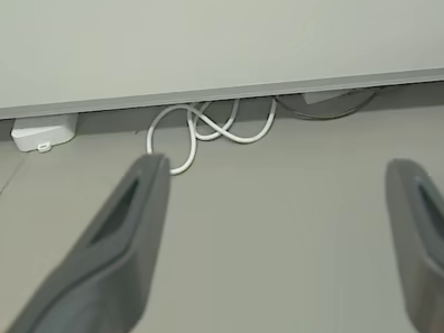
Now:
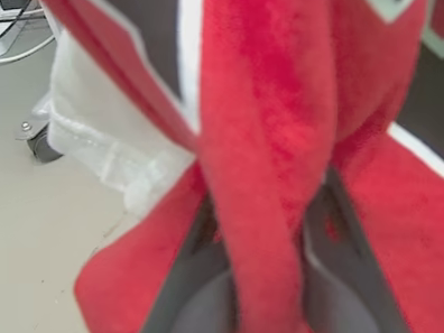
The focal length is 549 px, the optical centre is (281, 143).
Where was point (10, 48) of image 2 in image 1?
out of view
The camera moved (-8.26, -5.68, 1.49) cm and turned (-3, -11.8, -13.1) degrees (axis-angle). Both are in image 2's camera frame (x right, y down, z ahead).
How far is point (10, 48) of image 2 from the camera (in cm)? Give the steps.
Match in image 1: out of view, so can't triangulate
Depth by eye ~ 117.3 cm
